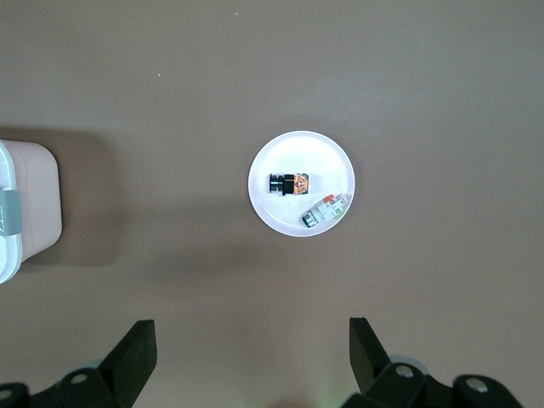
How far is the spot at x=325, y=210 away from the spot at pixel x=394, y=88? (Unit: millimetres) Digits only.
237
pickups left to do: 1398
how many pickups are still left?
1398 pickups
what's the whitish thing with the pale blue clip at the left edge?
a plastic container
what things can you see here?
a plate, two batteries, a container and black gripper fingers
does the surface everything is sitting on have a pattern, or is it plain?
it's a plain grey-brown surface with a slight sheen.
